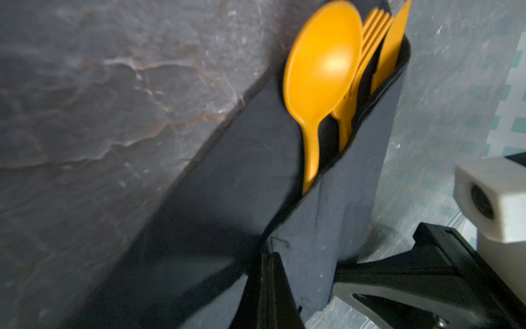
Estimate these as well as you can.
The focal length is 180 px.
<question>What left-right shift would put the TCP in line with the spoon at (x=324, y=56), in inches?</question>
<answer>1.0 in to the right, roughly.</answer>
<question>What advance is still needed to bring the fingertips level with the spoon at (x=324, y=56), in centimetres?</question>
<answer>Approximately 2.3 cm.</answer>
